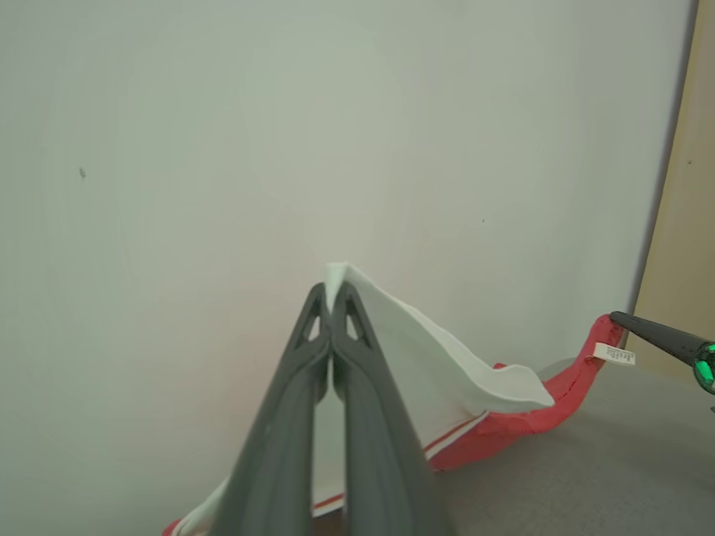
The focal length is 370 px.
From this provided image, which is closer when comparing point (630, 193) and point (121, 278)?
point (121, 278)

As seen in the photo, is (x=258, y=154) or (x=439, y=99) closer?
(x=258, y=154)

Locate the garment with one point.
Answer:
(505, 424)

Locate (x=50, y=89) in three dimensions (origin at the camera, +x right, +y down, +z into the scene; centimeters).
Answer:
(-23.9, -14.0, 26.1)

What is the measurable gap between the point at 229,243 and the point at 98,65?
18.4 cm

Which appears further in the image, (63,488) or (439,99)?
(439,99)

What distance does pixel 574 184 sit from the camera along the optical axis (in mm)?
810

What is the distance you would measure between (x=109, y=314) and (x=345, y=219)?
0.911ft

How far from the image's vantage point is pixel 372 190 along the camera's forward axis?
48.1 centimetres

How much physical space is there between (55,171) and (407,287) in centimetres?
43.3

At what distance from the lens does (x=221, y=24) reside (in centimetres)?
33.9

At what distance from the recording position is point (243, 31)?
35.2cm

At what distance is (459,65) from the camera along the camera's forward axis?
1.807ft

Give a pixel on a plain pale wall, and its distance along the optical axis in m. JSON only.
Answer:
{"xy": [147, 149], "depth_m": 0.310}

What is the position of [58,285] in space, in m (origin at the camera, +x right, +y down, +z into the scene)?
(-0.249, 0.014, 0.278)

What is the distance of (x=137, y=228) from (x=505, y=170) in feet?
1.906

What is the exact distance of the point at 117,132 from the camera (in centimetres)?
29.3

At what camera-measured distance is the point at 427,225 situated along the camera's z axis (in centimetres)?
55.4

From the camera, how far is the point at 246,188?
1.226 feet
